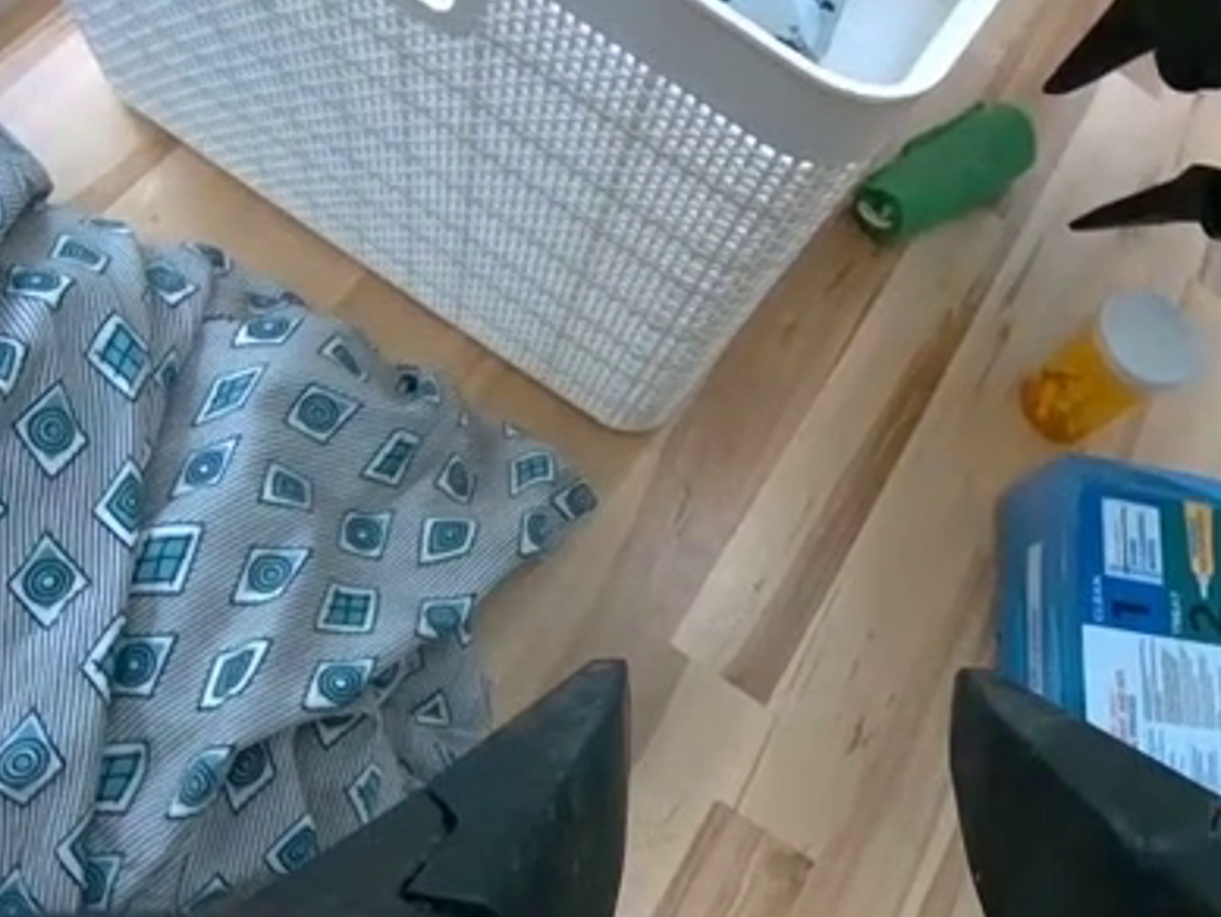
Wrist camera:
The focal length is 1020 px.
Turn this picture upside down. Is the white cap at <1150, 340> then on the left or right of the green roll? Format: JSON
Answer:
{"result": "left"}
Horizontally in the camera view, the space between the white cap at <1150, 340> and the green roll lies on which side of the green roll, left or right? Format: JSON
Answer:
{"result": "right"}
